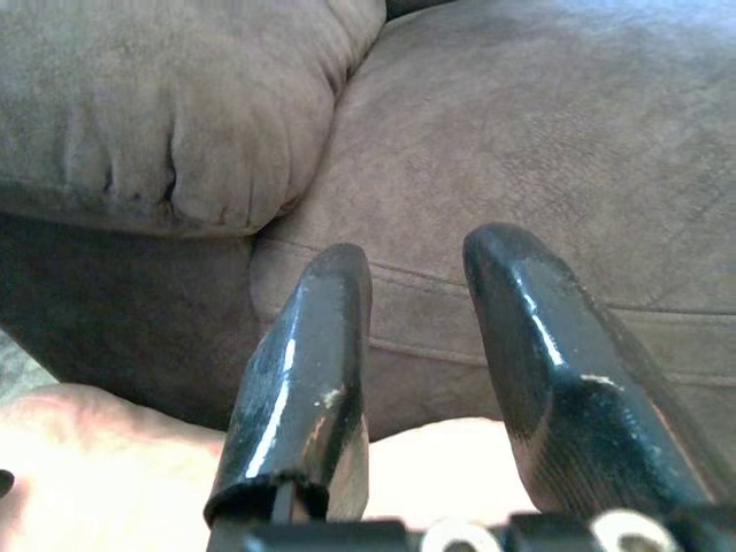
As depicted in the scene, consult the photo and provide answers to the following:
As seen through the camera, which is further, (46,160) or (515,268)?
(46,160)

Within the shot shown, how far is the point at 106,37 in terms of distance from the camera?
185mm

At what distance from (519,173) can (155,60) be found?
18.5cm

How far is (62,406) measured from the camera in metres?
0.330

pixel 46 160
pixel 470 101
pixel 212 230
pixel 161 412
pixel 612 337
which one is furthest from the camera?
pixel 161 412

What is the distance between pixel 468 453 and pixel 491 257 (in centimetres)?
19.8

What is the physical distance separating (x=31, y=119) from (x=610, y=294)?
0.876 ft

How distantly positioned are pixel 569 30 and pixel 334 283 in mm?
367

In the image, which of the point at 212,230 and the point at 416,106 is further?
the point at 416,106

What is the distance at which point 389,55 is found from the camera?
1.299ft

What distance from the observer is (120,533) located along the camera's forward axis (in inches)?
10.77

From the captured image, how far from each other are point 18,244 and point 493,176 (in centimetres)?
28.0

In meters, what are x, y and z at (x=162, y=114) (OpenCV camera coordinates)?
(-0.082, -0.062, 0.189)

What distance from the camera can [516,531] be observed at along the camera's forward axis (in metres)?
0.051

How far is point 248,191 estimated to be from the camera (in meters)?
0.217

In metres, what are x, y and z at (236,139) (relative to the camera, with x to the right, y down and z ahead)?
(-0.057, -0.056, 0.207)

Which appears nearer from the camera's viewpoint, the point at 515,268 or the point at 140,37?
the point at 515,268

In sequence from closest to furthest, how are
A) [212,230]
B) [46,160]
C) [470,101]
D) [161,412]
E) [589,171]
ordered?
[46,160] → [212,230] → [589,171] → [470,101] → [161,412]

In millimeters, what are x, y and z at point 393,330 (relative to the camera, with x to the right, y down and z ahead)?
(17, 35, 253)

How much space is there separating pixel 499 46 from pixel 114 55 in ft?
0.889

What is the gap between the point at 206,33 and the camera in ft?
0.695

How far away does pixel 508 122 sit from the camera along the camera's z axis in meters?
0.276

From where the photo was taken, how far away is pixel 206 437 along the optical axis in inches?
13.28
